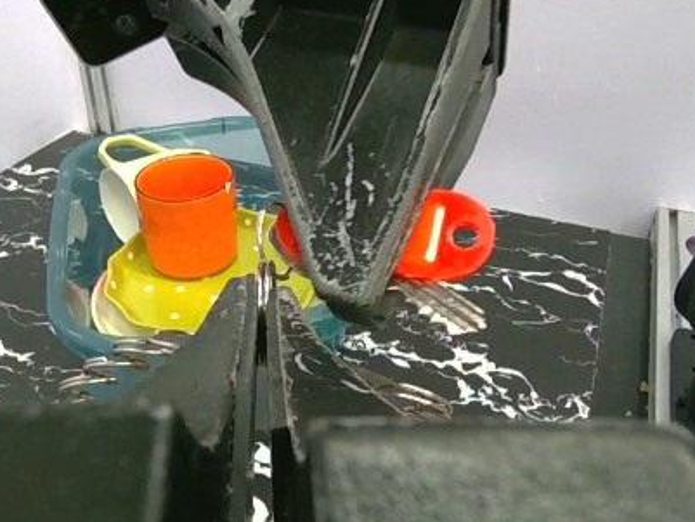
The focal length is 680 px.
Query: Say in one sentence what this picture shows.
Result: A robot's dark gripper hovers over a black marbled surface with a container of colourful dishes and a red object with a hole at its end.
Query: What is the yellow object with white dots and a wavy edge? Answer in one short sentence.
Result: It is a scalloped plate or shallow dish.
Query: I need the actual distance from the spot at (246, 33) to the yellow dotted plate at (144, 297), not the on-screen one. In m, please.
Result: 0.440 metres
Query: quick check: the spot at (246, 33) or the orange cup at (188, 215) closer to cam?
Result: the spot at (246, 33)
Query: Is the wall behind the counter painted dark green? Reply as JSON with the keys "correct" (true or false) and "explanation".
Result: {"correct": false, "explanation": "The wall behind the counter is plain and whitish, not dark green."}
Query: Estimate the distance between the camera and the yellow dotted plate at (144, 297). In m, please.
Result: 0.574 metres
